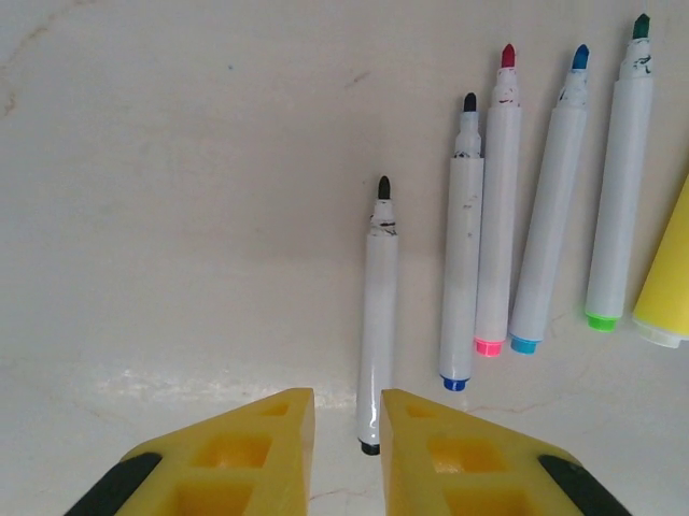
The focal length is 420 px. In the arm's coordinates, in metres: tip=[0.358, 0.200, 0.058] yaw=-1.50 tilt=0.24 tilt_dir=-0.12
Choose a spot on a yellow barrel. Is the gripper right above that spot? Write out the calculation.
Yellow barrel: pixel (670, 280)
Spot straight below the gripper: (341, 335)
Offset right in the picture ≈ 0.095 m
Offset up in the picture ≈ 0.020 m
Picture right, in the arm's axes = (cos(yaw), sin(yaw)) = (cos(-1.50), sin(-1.50)) = (0.071, -0.997)
Picture up, in the arm's axes = (-sin(yaw), cos(yaw)) = (0.997, 0.071)
Move = offset right × picture right + offset up × picture up = 0.095 × (0.071, -0.997) + 0.020 × (0.997, 0.071) = (0.027, -0.093) m
Goal = tip + move = (0.358, 0.200) + (0.027, -0.093) = (0.385, 0.107) m
Length of the move = √(0.027² + (-0.093)²) = 0.097 m
Lined up (within 0.02 m)? 0.097 ≥ 0.02, so no
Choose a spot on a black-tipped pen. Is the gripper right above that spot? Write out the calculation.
Black-tipped pen: pixel (377, 324)
Spot straight below the gripper: (341, 335)
Offset right in the picture ≈ 0.010 m
Offset up in the picture ≈ 0.004 m
Picture right, in the arm's axes = (cos(yaw), sin(yaw)) = (cos(-1.50), sin(-1.50)) = (0.071, -0.997)
Picture up, in the arm's axes = (-sin(yaw), cos(yaw)) = (0.997, 0.071)
Move = offset right × picture right + offset up × picture up = 0.010 × (0.071, -0.997) + 0.004 × (0.997, 0.071) = (0.005, -0.010) m
Goal = tip + move = (0.358, 0.200) + (0.005, -0.010) = (0.363, 0.190) m
Length of the move = √(0.005² + (-0.010)²) = 0.011 m
Lined up (within 0.02 m)? 0.011 < 0.02, so yes
